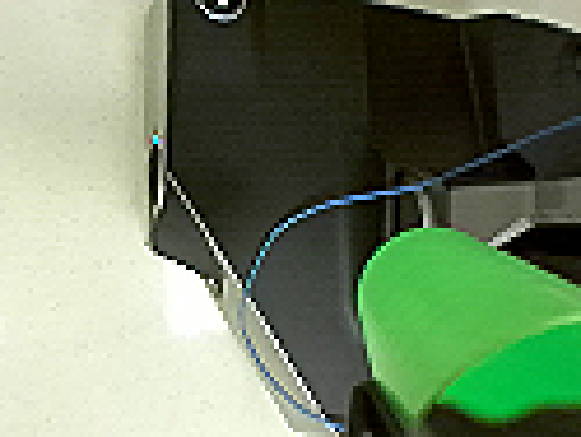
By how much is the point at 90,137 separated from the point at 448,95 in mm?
548

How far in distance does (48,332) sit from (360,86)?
0.60m

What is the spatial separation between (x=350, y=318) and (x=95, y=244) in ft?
1.51

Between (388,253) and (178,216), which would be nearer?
(388,253)

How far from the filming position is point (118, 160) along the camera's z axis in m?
0.69

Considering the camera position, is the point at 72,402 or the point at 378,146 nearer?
the point at 378,146

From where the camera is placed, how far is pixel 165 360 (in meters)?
0.73

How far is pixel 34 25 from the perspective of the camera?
663 millimetres

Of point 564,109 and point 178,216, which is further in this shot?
point 564,109

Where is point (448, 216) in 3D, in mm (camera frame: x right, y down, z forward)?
(143, -2, 375)

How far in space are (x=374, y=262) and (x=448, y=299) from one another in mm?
59

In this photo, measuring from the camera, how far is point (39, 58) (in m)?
0.67

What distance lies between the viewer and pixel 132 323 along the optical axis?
2.335ft

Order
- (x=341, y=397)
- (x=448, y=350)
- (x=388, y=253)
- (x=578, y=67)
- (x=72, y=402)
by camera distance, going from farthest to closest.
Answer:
1. (x=72, y=402)
2. (x=578, y=67)
3. (x=341, y=397)
4. (x=388, y=253)
5. (x=448, y=350)

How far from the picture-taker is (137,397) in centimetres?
71.7

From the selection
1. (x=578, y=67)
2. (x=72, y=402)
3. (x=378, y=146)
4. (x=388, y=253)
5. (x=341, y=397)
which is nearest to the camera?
(x=388, y=253)

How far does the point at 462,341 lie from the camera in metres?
0.12

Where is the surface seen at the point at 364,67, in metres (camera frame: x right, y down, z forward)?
(0.087, -0.176, 0.486)

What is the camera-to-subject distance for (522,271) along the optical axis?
15.0 cm

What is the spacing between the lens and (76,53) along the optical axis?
67.8 centimetres

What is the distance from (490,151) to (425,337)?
487 millimetres

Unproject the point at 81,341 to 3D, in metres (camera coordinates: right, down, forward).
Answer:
(-0.337, 0.199, 0.693)

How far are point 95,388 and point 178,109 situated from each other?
51.6cm
